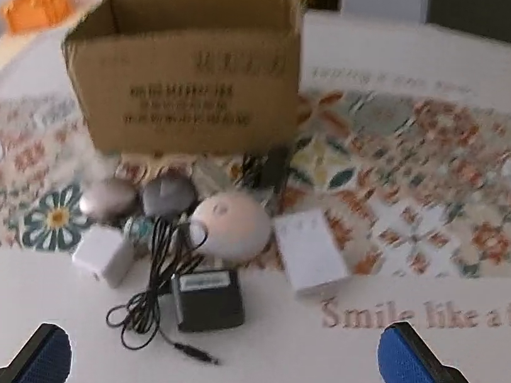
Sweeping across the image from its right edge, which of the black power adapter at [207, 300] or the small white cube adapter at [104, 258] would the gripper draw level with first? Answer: the black power adapter
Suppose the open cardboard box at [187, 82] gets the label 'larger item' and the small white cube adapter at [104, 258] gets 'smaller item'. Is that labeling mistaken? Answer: no
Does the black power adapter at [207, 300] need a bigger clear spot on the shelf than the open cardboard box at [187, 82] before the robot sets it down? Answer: no
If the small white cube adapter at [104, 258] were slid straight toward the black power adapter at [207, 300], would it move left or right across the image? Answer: right
